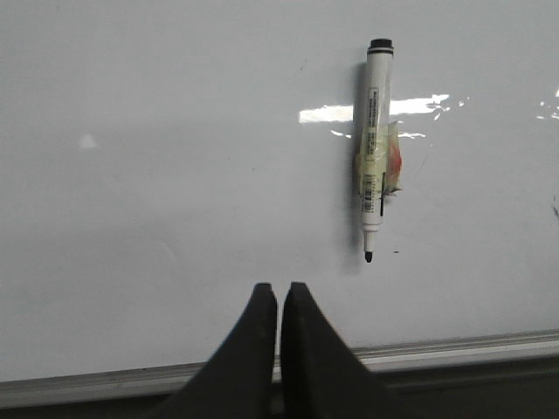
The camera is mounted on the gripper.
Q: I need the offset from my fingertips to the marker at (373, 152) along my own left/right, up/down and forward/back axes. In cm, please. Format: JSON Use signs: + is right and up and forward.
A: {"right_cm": 5.8, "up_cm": 0.4, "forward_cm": 15.2}
